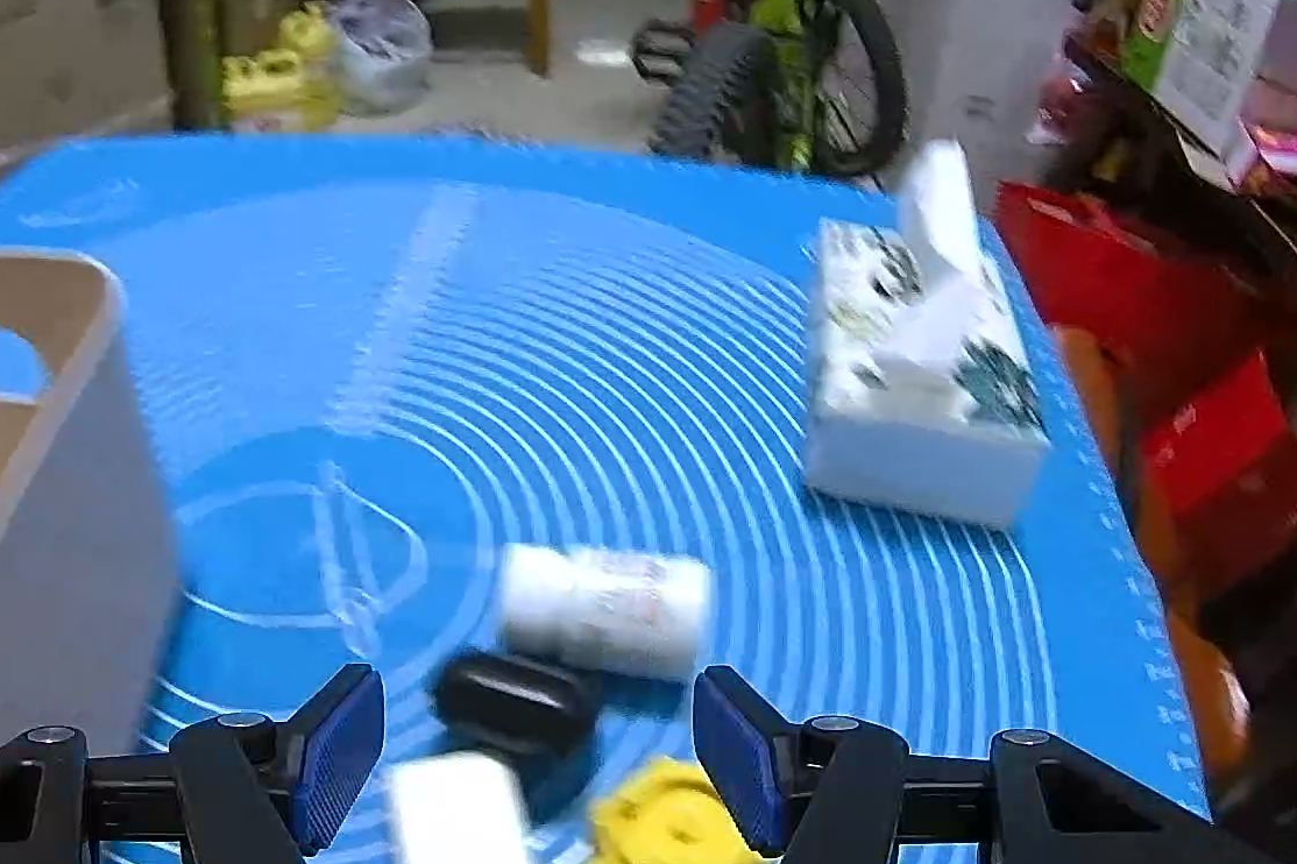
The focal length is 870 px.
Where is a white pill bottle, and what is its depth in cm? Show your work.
Location: (593, 610)
Endpoints: (499, 598), (709, 622)
Size in pixels = sqrt((709 - 499)**2 + (622 - 598)**2) = 211 px
Physical size ~ 6.1 cm
Distance = focal length * physical size / size in pixels = 870 * 6.1 / 211 = 25.2 cm
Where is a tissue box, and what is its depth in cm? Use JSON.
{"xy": [955, 447], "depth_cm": 28.8}
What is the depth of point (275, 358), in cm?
37.3
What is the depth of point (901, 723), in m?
0.257
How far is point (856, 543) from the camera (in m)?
0.307
